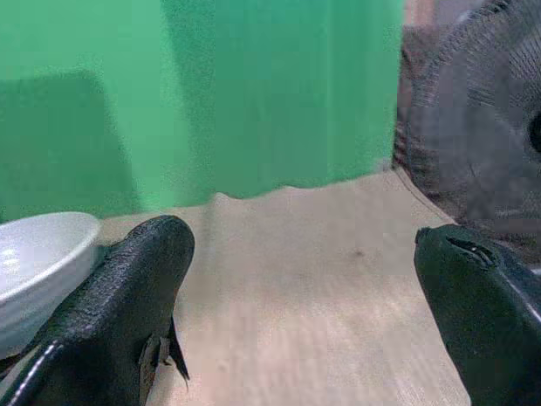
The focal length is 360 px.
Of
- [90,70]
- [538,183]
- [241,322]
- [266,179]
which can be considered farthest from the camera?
[538,183]

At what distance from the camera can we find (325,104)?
1.299ft

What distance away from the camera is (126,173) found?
40.6 cm

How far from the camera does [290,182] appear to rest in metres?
0.435

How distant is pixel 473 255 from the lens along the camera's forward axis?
7.7 centimetres

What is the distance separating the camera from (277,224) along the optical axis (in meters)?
0.377

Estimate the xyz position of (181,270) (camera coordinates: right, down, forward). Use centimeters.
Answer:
(-2.4, 1.8, 9.5)

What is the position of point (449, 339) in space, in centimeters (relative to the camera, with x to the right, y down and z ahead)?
(4.2, 3.2, 8.2)

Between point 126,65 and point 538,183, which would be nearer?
point 126,65

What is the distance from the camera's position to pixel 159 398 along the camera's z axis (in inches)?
8.42

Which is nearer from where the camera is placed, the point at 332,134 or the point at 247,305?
the point at 247,305

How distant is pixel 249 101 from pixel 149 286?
337mm

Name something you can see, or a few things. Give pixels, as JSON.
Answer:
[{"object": "white bowl", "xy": [31, 267]}]

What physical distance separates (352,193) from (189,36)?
244 mm

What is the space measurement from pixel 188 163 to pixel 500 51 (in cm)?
51.0

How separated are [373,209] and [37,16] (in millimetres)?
380

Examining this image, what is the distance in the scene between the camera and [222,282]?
30.4 centimetres

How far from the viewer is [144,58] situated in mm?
359
